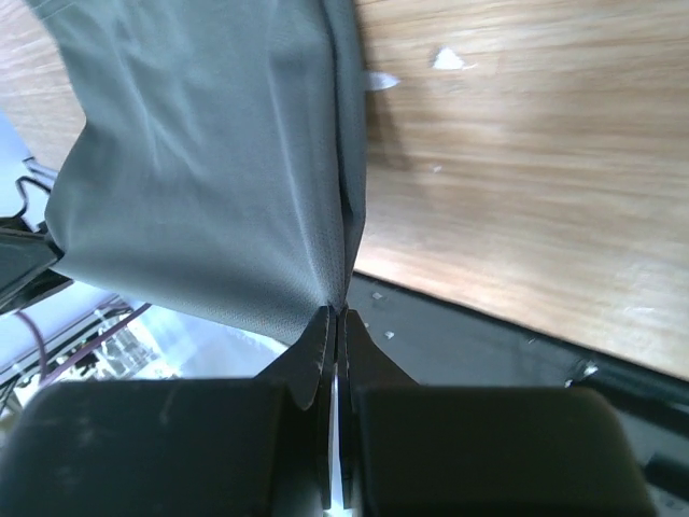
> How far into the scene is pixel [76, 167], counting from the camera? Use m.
Somewhere near 0.273 metres.
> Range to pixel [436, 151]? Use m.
The camera is 0.142 metres from pixel [436, 151].
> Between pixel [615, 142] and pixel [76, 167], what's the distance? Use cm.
It's about 29.8 centimetres.
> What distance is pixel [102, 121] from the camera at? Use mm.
About 271 millimetres from the camera.
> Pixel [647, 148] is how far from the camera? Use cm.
Estimated at 10.0 centimetres.
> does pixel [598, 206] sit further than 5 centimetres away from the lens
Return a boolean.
true
